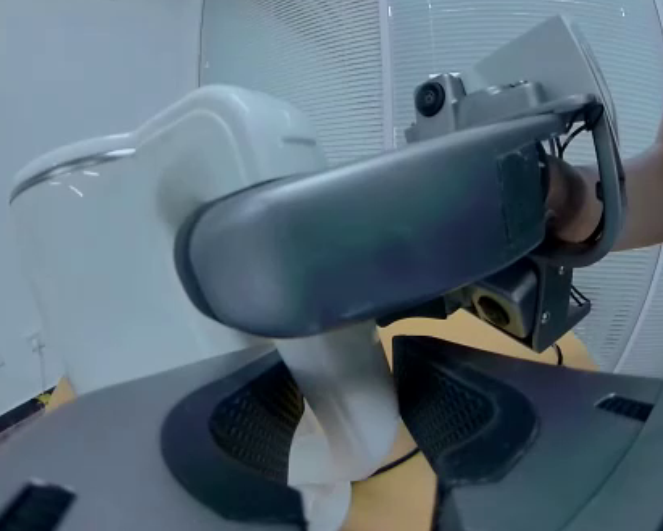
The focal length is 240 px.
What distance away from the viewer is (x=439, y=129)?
0.329 feet

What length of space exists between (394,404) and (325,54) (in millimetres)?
1086

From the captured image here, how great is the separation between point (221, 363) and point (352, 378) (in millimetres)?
41

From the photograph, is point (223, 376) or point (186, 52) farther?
point (186, 52)

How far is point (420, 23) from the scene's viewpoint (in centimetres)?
53.9

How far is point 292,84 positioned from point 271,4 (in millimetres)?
463

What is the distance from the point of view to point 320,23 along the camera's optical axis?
2.235 feet

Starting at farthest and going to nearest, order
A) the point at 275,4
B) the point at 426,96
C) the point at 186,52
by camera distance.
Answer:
the point at 186,52 → the point at 275,4 → the point at 426,96

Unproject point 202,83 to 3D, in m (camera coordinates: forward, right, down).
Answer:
(1.087, -0.781, -1.033)

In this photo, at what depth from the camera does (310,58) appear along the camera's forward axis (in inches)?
30.23

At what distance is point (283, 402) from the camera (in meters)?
0.083

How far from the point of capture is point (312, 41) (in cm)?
73.0

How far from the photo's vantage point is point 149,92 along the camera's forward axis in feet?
3.141

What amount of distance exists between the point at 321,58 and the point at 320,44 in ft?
0.217

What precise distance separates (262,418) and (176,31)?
1917 mm

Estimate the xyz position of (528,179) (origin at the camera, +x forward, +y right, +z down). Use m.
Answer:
(0.048, 0.049, -0.020)

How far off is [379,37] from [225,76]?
86.4cm

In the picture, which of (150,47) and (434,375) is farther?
(150,47)

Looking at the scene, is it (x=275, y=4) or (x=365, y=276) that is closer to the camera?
(x=365, y=276)

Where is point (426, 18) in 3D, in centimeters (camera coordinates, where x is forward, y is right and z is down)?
(52.2, 31.7, -81.1)

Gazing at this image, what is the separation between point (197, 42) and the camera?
0.998 metres

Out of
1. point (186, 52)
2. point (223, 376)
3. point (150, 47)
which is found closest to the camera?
point (223, 376)

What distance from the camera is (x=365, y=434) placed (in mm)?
85
